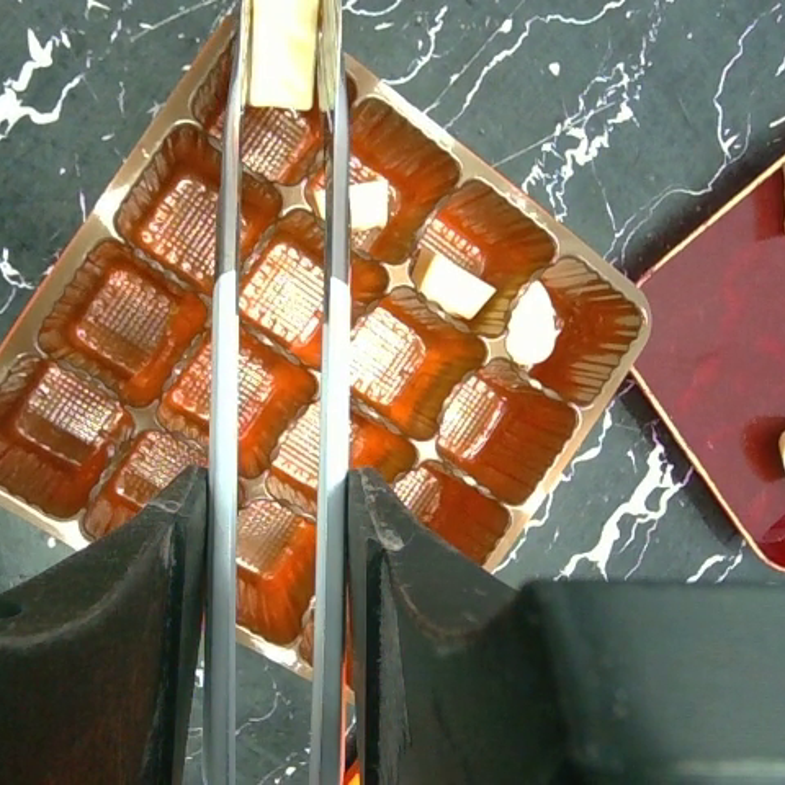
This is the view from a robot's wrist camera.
Which direction and how far sideways to align the fingertips with the dark red tray located at (x=766, y=375)?
Right 22.1 centimeters
Which direction and how far sideways to align the fingertips with the orange-red compartmented box located at (x=71, y=417)?
Left 8.4 centimeters
Measured only along the gripper's pointing direction, how far away from the fingertips is the orange-red compartmented box located at (x=71, y=417)?
About 8.7 centimeters
